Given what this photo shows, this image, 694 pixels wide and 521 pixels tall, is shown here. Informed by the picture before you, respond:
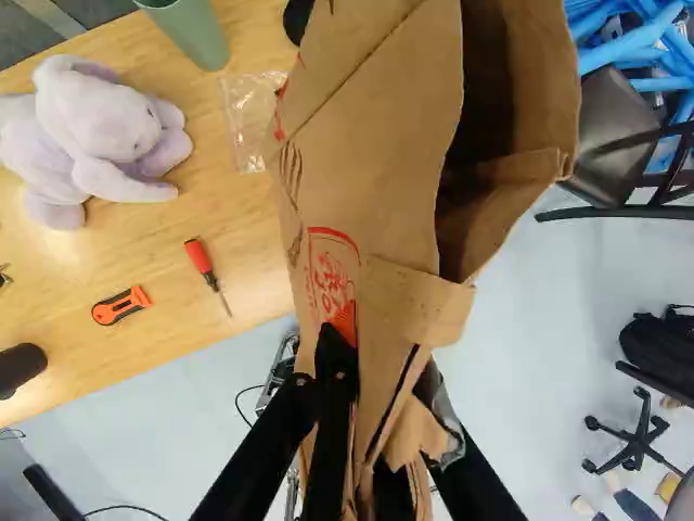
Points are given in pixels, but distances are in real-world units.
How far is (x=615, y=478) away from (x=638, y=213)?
194.1 cm

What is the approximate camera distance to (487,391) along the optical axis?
4.731 feet

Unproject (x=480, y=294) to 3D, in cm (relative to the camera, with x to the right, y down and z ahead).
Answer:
(64.7, 12.5, 133.2)

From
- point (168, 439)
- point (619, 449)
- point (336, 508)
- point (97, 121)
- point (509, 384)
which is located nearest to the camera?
point (336, 508)

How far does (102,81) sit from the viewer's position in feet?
1.02

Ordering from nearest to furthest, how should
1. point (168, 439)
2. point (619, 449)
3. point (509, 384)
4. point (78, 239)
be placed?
point (78, 239)
point (168, 439)
point (509, 384)
point (619, 449)

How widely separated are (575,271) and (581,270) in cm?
4.2

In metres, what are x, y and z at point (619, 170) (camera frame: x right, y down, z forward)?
(0.923, -0.348, 0.871)

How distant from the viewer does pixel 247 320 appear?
534mm

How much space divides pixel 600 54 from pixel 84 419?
2.55 meters

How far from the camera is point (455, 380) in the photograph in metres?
1.41

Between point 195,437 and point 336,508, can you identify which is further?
point 195,437

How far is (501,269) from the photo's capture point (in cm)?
132.7

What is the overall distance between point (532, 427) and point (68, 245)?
2.16m

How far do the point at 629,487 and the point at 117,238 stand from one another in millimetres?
3110

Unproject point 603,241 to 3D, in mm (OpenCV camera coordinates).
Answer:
(1340, -157, 1365)

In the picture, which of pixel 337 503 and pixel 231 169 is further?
pixel 231 169

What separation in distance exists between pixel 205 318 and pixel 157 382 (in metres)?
1.05

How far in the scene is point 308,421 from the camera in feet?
0.40

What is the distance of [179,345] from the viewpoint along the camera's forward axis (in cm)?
52.7

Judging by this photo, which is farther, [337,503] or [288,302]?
[288,302]

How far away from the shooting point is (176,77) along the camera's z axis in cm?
44.6

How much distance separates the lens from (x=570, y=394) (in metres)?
1.52
